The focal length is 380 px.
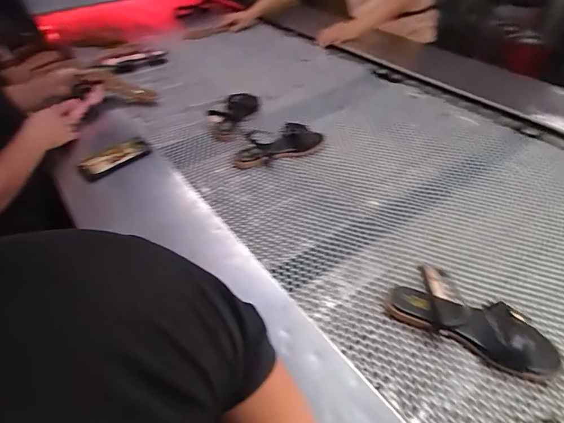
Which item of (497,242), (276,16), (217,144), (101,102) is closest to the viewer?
(497,242)

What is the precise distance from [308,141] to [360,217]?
1.035 ft

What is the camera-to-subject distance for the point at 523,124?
1010 mm

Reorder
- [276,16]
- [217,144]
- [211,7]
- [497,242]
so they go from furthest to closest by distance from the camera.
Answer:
[211,7] → [276,16] → [217,144] → [497,242]

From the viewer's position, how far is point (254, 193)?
871 millimetres

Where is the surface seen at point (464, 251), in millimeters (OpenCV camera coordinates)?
(347, 77, 722)

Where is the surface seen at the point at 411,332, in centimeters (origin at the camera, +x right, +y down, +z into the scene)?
(20.1, 18.8, 59.1)

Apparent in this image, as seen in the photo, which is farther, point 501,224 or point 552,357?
point 501,224

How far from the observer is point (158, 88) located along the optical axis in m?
1.389

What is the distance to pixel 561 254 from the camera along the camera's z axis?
71.4 cm

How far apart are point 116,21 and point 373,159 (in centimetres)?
144.0

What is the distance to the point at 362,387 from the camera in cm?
49.5

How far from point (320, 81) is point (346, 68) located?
0.110m

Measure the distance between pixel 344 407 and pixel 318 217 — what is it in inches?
15.84

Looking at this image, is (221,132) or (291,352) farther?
(221,132)

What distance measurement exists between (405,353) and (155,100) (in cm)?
104.6

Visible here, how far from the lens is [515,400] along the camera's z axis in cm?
51.3

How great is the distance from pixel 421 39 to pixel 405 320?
1.603 metres

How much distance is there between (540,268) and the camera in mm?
691

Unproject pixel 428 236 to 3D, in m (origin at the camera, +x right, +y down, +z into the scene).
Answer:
(0.290, 0.050, 0.752)

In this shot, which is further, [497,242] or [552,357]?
[497,242]

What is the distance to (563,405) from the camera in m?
0.507

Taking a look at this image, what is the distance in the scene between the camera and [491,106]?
110.7 cm
